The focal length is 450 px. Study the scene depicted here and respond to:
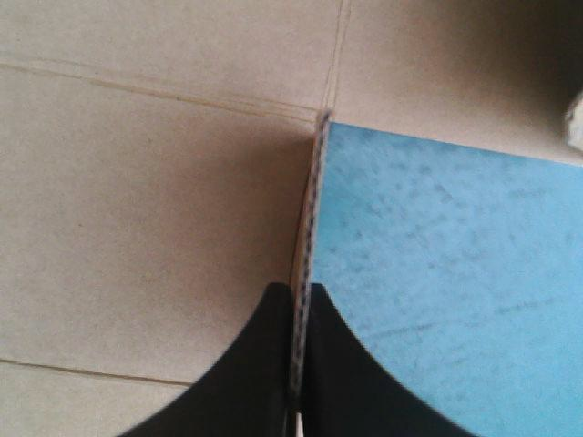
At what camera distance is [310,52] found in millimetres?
168

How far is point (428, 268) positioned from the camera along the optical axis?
0.610 feet

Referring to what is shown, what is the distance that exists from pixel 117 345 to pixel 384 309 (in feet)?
0.36

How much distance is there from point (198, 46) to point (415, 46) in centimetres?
8.1

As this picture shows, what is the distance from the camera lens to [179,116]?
0.17 m

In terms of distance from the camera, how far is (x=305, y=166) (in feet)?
0.58

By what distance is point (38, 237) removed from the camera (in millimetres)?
170

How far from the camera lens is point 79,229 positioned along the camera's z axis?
171 millimetres

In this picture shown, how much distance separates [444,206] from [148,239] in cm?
11.8

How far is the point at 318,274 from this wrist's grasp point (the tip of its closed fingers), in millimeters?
58

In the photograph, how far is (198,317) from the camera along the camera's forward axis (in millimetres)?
183

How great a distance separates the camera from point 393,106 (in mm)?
175

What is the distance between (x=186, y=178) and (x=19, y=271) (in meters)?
0.07

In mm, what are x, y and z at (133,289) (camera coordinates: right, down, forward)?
(-62, 36, 178)

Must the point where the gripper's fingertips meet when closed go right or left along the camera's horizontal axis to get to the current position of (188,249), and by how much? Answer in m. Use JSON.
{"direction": "left", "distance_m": 0.042}

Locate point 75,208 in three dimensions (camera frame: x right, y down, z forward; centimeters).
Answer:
(-8.0, 0.4, 16.9)

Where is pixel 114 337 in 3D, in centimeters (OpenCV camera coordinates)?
(-7.0, 5.6, 18.1)

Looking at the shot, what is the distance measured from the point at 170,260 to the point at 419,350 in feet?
0.36

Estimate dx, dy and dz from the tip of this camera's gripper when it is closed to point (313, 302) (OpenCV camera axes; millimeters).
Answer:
(4, -8, -17)

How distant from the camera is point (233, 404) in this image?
67 mm

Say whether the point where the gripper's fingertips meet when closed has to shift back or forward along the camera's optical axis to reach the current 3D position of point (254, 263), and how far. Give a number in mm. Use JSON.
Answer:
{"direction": "forward", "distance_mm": 59}
